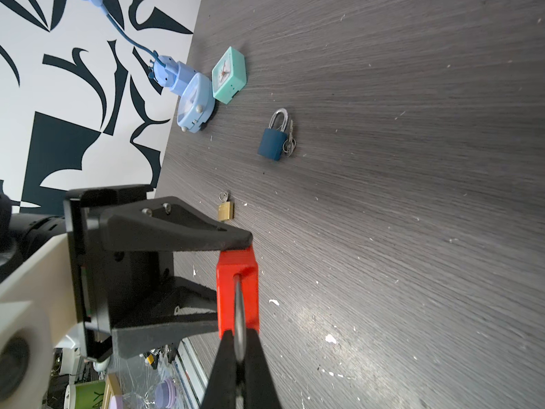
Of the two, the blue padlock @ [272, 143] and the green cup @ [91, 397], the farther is the green cup.
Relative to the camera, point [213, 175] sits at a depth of 43 cm.
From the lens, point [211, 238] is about 13 cm away.
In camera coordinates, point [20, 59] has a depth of 43 cm.
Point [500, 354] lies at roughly 16 cm from the camera.
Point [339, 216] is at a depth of 25 cm.
